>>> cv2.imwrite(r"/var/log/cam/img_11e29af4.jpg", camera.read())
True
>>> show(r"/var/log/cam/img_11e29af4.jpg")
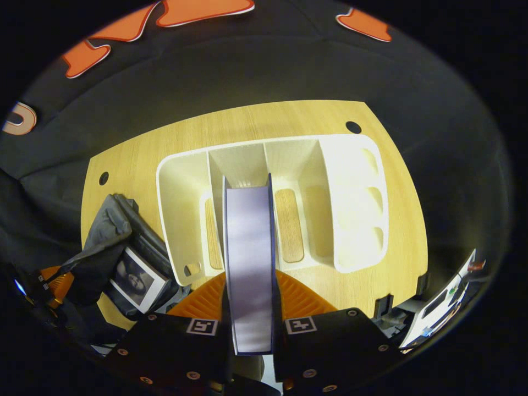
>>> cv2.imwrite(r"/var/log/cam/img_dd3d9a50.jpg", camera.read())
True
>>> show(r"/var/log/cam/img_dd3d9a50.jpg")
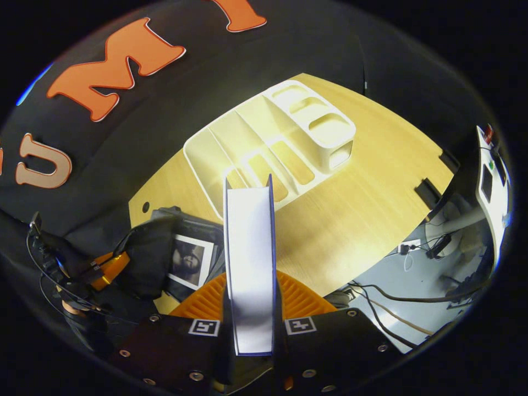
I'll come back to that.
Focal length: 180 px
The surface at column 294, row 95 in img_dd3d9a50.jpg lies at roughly 34.2 cm from the camera.
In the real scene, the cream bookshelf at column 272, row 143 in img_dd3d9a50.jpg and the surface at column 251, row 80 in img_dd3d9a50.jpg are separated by 31.8 cm, point to point.
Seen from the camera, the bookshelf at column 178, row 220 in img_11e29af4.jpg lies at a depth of 28.2 cm.
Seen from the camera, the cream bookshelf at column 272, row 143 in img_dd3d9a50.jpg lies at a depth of 50.3 cm.
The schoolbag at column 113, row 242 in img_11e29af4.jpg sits 23.8 cm from the camera.
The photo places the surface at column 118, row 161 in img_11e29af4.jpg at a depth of 45.1 cm.
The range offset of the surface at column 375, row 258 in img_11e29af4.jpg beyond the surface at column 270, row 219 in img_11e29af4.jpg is 8.4 cm.
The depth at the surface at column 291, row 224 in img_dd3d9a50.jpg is 39.8 cm.
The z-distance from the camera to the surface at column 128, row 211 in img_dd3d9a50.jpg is 69.0 cm.
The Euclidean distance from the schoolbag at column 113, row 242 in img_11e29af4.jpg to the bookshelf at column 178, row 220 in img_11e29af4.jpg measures 15.7 cm.
